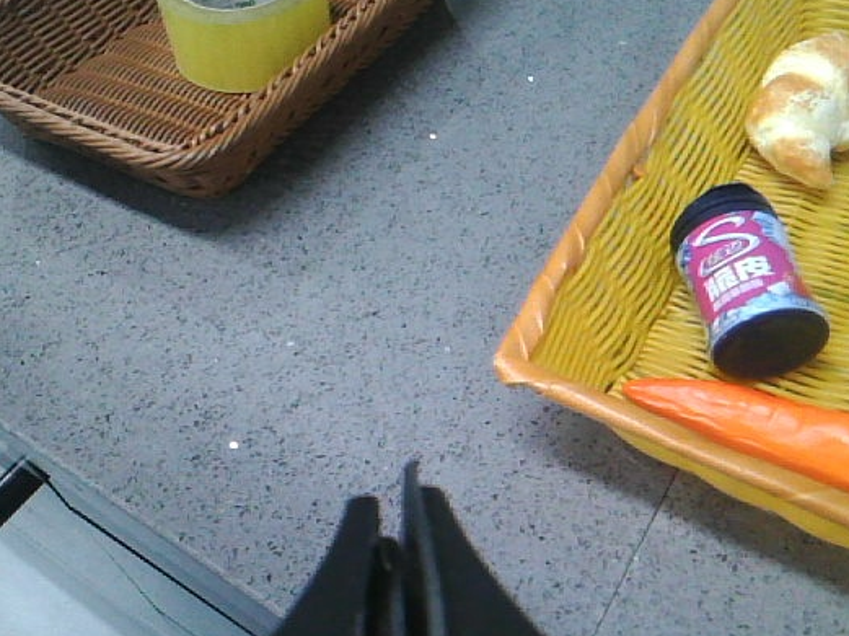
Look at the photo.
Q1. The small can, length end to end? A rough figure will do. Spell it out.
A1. three inches

